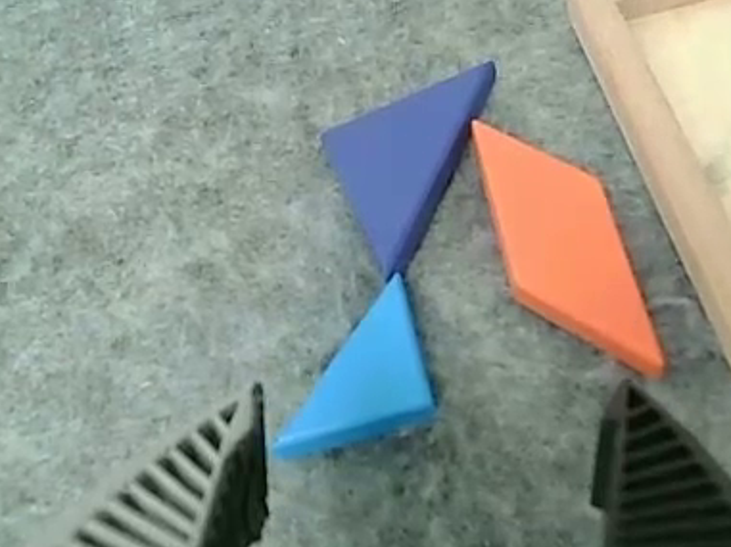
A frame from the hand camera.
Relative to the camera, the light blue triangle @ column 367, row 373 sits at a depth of 18 cm.
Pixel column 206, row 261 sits 21 cm from the camera.
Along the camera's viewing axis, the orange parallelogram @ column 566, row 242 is 19 cm out.
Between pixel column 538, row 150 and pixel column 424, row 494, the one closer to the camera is pixel column 424, row 494.
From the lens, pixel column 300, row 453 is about 18 cm away.
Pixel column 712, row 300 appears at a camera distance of 18 cm.
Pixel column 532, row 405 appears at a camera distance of 18 cm.
